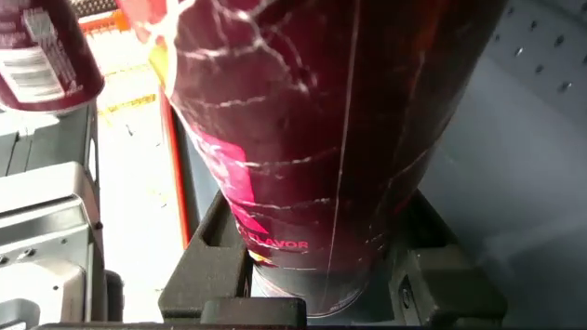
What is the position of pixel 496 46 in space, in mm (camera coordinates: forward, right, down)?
(258, 173, -102)

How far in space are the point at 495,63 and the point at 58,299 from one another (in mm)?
461

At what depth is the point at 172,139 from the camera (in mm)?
244

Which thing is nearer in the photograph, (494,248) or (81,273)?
(494,248)

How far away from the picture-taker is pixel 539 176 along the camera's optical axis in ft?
0.710

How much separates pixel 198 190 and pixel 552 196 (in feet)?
0.806

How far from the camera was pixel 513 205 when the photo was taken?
0.204 metres

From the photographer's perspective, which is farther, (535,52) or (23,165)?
(23,165)

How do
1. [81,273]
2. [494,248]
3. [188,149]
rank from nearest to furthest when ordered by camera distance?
[494,248] → [188,149] → [81,273]

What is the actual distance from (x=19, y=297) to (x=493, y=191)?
0.425 meters

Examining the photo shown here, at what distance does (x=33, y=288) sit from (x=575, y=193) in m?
0.469

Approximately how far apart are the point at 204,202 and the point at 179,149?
54 millimetres

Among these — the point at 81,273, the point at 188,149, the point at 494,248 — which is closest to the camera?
the point at 494,248

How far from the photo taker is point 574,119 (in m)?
0.223

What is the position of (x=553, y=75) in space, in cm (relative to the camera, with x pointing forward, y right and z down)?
(22.8, 19.6, -6.7)

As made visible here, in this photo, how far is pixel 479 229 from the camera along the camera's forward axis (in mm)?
195

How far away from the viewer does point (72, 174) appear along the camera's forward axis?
37.8cm

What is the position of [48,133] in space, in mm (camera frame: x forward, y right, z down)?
(406, -329, -42)

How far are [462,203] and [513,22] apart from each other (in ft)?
0.503

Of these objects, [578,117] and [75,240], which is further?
[75,240]

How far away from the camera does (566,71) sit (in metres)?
0.222

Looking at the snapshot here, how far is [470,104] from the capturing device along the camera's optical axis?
0.846 feet

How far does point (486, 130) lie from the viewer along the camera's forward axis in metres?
0.241
